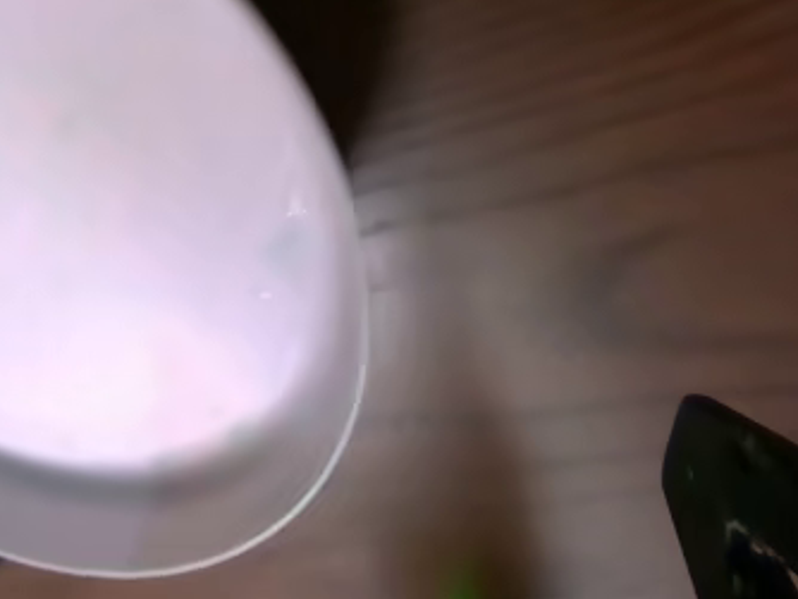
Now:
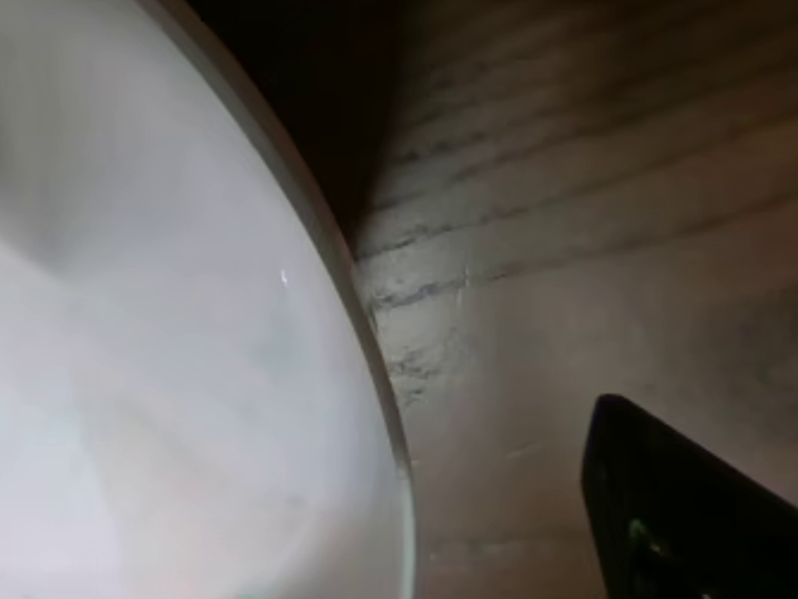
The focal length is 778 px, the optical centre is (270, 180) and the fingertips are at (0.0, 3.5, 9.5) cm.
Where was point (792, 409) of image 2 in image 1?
[615, 327]
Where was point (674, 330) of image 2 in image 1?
[545, 266]
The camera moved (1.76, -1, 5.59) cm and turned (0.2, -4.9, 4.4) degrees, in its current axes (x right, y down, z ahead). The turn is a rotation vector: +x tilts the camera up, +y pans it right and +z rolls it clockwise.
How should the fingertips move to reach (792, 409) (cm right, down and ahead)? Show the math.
Same point in image 1: (615, 327)
Lens distortion: small
Without the rotation = (615, 327) rotated by (-0.2, 4.9, -4.4) degrees = (709, 306)
Parallax in y = 306 - 409 = -103 px
Pixels from centre = 306 - 180 = 126 px
Depth = (focal length * move down - pixels from centre * move ahead) / parallax = (778 * (-1) - 126 * 5.59) / (-103) = (-778 - 704.34) / (-103) = -1482.34 / (-103) = 14.4 cm
Right of the camera ≈ 9.8 cm
Down from the camera ≈ 4.3 cm
From the fingertips = (right, down, depth) - fingertips = (9.8, 4.3, 14.4) - (0.0, 3.5, 9.5) = (9.8, 0.8, 4.9) cm
Between the fingers? no
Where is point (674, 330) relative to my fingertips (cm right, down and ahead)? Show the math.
Same point in image 1: (545, 266)
Lens distortion: small
Without the rotation = (545, 266) rotated by (-0.2, 4.9, -4.4) degrees = (629, 247)
Parallax in y = 247 - 330 = -83 px
Pixels from centre = 247 - 180 = 67 px
Depth = (focal length * move down - pixels from centre * move ahead) / parallax = (778 * (-1) - 67 * 5.59) / (-83) = (-778 - 374.53) / (-83) = -1152.53 / (-83) = 13.9 cm
Right of the camera = (x - centre x) * depth / focal length = (674 - 270) * 13.9 / 778 = 7.2 cm
Down from the camera = (y - centre y) * depth / focal length = (330 - 180) * 13.9 / 778 = 2.7 cm
From the fingertips = (right, down, depth) - fingertips = (7.2, 2.7, 13.9) - (0.0, 3.5, 9.5) = (7.2, -0.8, 4.4) cm
Between the fingers? no
